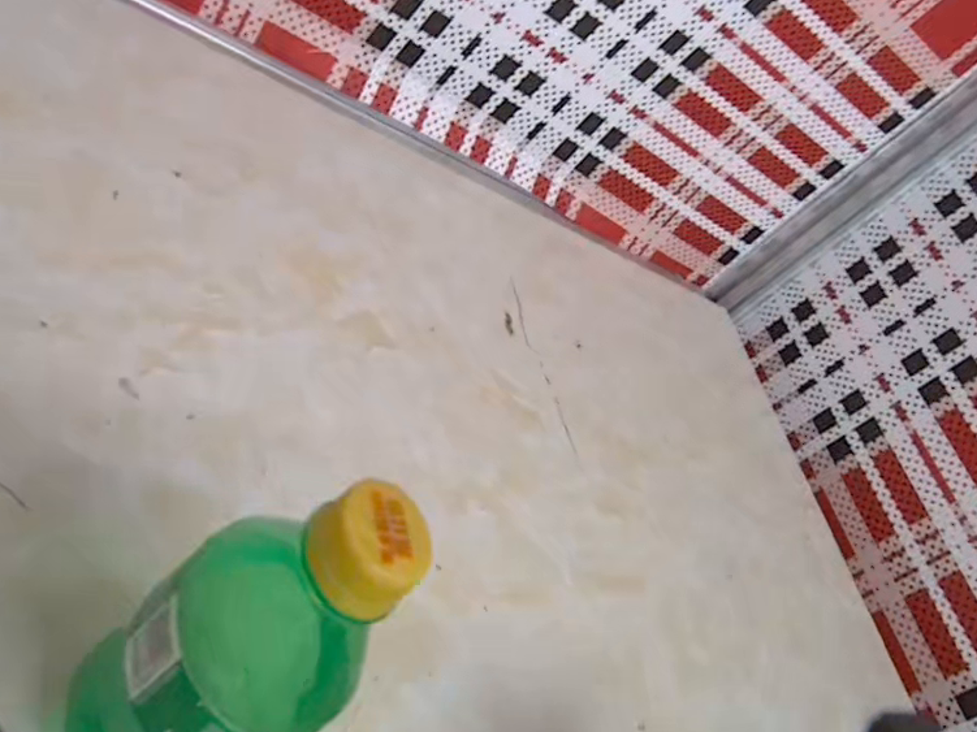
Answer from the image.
### Quick check: width of the yellow cap (millimetres)? No need to be exact.
32 millimetres

### How much is the distance from the yellow cap at (372, 548) to the green bottle at (223, 684) (millimetres)? No need to be exact.
57 millimetres

